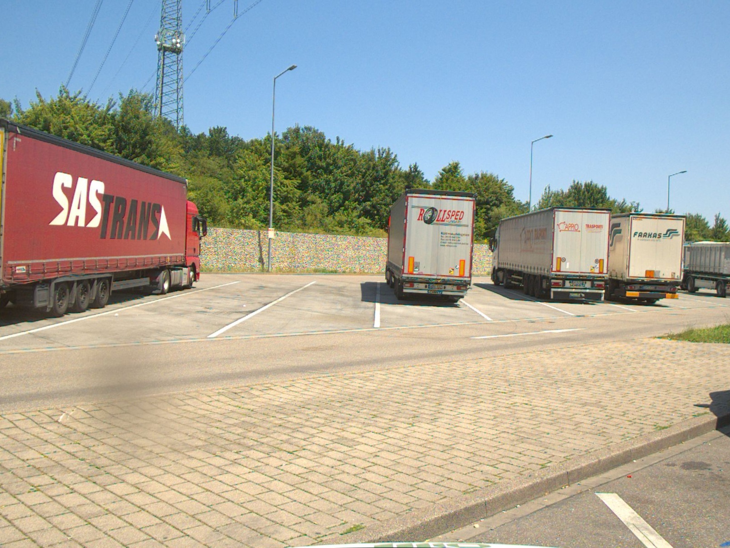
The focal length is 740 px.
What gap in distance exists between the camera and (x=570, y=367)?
34.3ft

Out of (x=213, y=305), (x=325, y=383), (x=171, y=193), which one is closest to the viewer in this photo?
(x=325, y=383)

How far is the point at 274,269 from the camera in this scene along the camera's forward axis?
4885 cm

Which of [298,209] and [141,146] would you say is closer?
[141,146]

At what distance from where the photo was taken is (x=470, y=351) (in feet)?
43.0

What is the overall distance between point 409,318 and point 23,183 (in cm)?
1070

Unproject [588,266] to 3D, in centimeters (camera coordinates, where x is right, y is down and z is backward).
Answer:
(974, -32, -3178)

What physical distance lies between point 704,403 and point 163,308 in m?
16.2

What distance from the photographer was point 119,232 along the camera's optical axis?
21.3m

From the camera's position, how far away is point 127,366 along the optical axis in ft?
35.6

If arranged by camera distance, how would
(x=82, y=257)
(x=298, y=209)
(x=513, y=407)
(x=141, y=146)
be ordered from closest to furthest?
(x=513, y=407) → (x=82, y=257) → (x=141, y=146) → (x=298, y=209)

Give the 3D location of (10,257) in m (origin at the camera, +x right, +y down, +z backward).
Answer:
(-7.16, -0.32, -15.18)

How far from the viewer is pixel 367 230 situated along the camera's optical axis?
57.6 metres

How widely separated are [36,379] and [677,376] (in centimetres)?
851

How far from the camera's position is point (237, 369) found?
1052 cm

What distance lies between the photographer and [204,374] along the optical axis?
32.6ft

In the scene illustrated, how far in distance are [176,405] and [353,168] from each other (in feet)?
175

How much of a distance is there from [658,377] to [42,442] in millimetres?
7515

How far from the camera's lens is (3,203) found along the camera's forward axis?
1481 centimetres

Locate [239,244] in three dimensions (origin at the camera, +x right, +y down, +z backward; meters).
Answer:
(-8.03, -1.79, -47.54)

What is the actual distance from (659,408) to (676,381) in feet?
6.69

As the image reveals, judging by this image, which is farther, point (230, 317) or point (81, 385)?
point (230, 317)

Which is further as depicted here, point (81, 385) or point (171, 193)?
point (171, 193)
